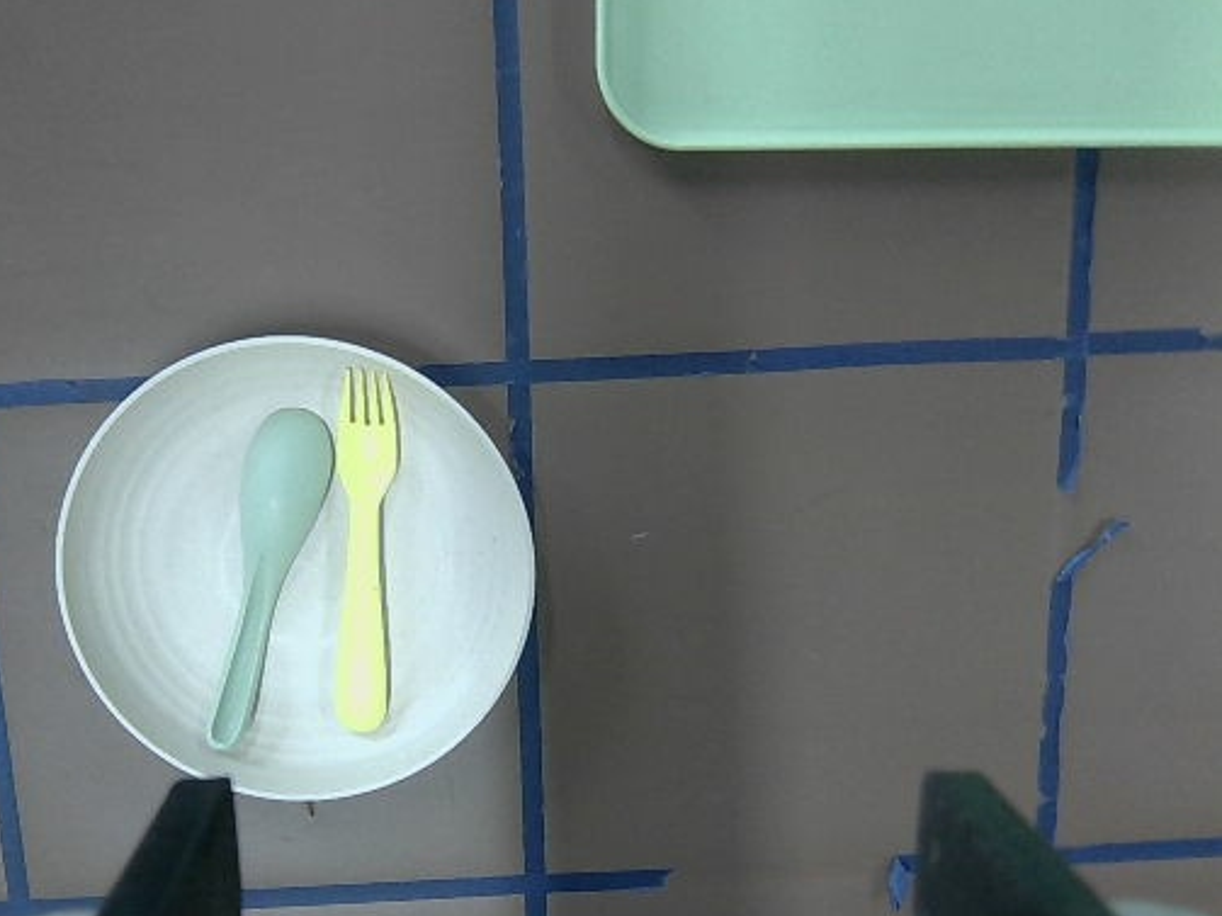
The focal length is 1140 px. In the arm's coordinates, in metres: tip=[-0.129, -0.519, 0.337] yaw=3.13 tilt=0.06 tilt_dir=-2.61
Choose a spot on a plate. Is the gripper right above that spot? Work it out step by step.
Plate: at (146, 562)
Spot straight below the gripper: (497, 488)
Error right in the picture ≈ -0.152 m
Error up in the picture ≈ -0.031 m
Picture right, in the arm's axes = (cos(yaw), sin(yaw)) = (cos(3.13), sin(3.13)) = (-1.000, 0.012)
Picture up, in the arm's axes = (-sin(yaw), cos(yaw)) = (-0.012, -1.000)
Move = error right · picture right + error up · picture up = -0.152 · (-1.000, 0.012) + (-0.031) · (-0.012, -1.000) = (0.152, 0.029) m
New position = tip + move = (-0.129, -0.519) + (0.152, 0.029) = (0.023, -0.490) m
Length of the move = √(0.152² + 0.029²) = 0.155 m
Lined up (within 0.02 m)? 0.155 ≥ 0.02, so no
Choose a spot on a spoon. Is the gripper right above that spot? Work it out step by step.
Spoon: at (287, 470)
Spot straight below the gripper: (497, 488)
Error right in the picture ≈ -0.087 m
Error up in the picture ≈ 0.010 m
Picture right, in the arm's axes = (cos(yaw), sin(yaw)) = (cos(3.13), sin(3.13)) = (-1.000, 0.012)
Picture up, in the arm's axes = (-sin(yaw), cos(yaw)) = (-0.012, -1.000)
Move = error right · picture right + error up · picture up = -0.087 · (-1.000, 0.012) + 0.010 · (-0.012, -1.000) = (0.087, -0.011) m
New position = tip + move = (-0.129, -0.519) + (0.087, -0.011) = (-0.042, -0.530) m
Length of the move = √(0.087² + (-0.011)²) = 0.088 m
Lined up (within 0.02 m)? 0.088 ≥ 0.02, so no
